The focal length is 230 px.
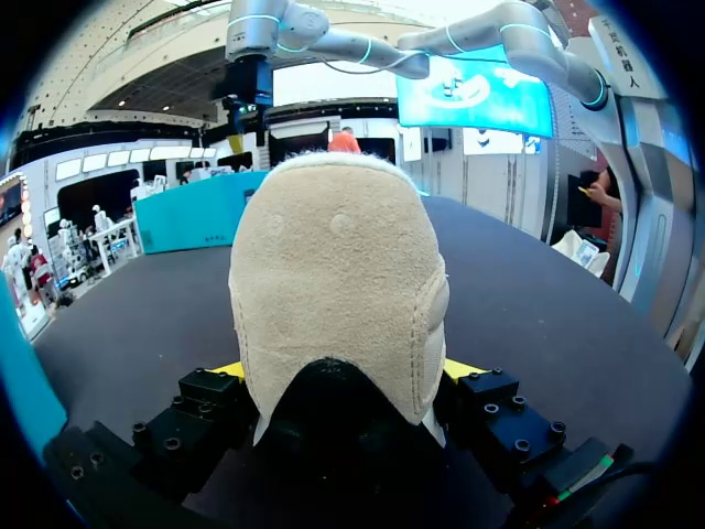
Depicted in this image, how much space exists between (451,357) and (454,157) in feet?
18.842

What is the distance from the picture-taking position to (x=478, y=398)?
0.060 metres

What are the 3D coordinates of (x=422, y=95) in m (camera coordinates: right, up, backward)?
(0.475, 1.147, -1.161)

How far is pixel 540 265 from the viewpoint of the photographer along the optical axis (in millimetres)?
274

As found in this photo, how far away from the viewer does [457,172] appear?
15.260 ft

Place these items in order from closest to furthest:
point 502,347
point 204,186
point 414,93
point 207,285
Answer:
point 502,347 < point 207,285 < point 204,186 < point 414,93

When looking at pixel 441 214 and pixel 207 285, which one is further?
pixel 441 214

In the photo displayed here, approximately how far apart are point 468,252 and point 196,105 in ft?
27.783

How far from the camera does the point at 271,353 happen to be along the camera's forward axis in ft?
0.198

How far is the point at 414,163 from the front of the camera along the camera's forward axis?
6201 mm

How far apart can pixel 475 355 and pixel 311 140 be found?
24.900 ft

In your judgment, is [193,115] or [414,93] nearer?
[414,93]

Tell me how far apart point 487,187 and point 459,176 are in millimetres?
1128

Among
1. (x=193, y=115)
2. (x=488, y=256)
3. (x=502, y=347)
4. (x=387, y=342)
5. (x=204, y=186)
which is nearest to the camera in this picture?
(x=387, y=342)

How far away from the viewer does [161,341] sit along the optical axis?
0.159 meters

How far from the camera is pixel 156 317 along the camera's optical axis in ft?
0.631

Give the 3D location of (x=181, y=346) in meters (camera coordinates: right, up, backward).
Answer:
(-0.147, -0.067, -0.156)

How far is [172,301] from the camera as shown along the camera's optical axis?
225 mm

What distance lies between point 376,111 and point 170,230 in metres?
7.097

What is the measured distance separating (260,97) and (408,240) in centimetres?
44.3

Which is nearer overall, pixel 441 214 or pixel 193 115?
pixel 441 214

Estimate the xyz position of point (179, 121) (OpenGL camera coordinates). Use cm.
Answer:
(-536.5, 465.3, -468.5)

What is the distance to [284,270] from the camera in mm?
61
